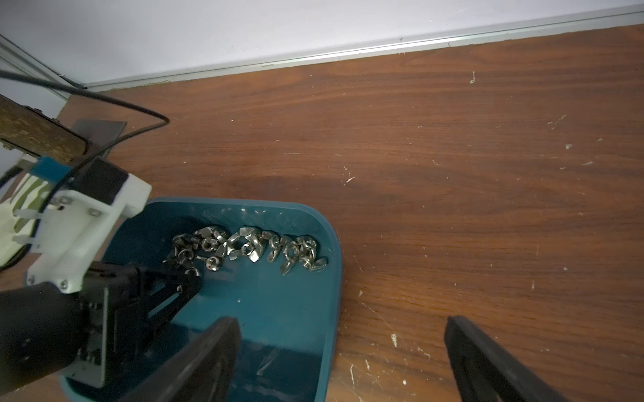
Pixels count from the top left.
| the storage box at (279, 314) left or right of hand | Left |
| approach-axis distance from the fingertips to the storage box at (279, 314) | 93 mm |
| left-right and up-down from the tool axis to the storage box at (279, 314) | Left 55 mm / down 108 mm |
